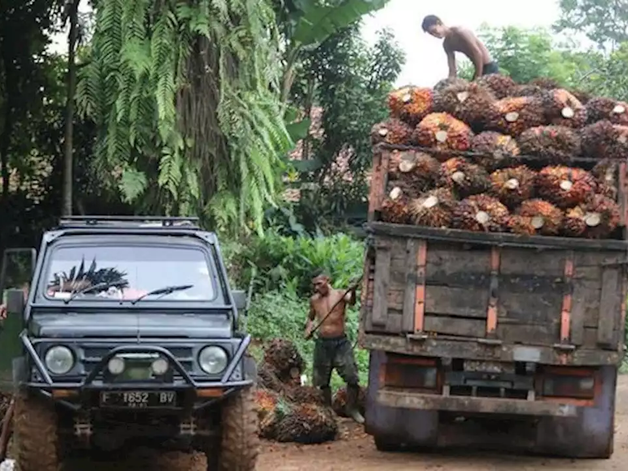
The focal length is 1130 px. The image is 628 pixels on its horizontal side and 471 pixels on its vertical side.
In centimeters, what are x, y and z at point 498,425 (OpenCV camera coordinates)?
(151, 156, 928)

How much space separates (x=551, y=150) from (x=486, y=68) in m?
2.41

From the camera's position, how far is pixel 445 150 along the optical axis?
9.03 meters

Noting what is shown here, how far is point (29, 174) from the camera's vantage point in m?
18.4

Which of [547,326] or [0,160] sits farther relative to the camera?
[0,160]

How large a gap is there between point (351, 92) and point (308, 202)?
2170mm

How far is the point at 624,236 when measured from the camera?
8639 mm

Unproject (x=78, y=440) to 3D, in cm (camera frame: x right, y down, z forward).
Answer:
(-146, 127, 703)

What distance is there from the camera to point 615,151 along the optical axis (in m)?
8.89

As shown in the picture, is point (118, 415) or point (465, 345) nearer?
point (118, 415)

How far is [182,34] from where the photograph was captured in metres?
12.8

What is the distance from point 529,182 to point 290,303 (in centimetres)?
800

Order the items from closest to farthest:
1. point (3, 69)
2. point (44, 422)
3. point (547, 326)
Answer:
point (44, 422) < point (547, 326) < point (3, 69)

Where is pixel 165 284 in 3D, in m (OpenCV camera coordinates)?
(-1.00, 0.33, 7.65)

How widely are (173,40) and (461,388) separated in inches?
231

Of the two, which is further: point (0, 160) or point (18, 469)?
point (0, 160)

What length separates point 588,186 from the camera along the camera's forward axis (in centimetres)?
869

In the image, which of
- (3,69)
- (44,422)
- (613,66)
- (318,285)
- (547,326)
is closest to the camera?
(44,422)

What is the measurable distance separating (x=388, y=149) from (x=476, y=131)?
824mm

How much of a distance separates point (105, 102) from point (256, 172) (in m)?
1.92

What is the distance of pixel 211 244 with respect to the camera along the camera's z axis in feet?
26.2

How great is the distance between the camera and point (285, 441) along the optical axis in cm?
961

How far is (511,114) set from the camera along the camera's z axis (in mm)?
9212
